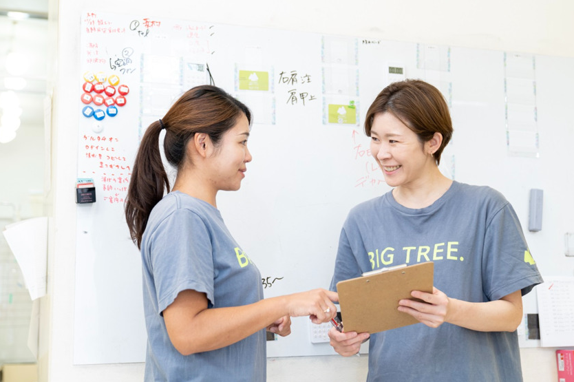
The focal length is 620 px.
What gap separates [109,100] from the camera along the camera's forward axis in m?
1.93

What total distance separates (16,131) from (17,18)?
1735 millimetres

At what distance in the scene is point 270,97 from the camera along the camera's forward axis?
82.1 inches

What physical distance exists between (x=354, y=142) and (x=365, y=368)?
0.78 metres

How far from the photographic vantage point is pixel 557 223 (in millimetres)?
2338

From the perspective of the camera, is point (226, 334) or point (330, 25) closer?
point (226, 334)

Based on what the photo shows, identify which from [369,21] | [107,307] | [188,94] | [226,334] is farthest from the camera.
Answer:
[369,21]

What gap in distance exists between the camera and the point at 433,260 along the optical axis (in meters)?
1.52

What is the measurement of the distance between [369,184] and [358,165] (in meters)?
0.07

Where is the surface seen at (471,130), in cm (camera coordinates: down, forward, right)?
(-23, 229, 69)

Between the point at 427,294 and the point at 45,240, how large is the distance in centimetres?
128

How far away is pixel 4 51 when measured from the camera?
4.86 metres

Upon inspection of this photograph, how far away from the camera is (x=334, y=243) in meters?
2.12

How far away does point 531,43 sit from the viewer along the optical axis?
7.93 ft

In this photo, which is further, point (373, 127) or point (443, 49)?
point (443, 49)

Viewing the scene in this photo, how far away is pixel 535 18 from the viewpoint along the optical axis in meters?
2.43

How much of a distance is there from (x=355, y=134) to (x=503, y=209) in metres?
0.76

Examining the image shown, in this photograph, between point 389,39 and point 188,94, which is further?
point 389,39

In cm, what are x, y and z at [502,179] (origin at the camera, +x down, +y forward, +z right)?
(-4, 230, 80)

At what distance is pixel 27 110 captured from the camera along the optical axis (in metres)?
5.56

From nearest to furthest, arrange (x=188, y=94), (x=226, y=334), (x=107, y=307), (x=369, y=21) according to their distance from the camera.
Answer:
(x=226, y=334) → (x=188, y=94) → (x=107, y=307) → (x=369, y=21)

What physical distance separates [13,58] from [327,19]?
2.49 meters

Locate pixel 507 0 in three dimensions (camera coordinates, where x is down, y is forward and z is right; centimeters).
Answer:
(-75, 240, 87)
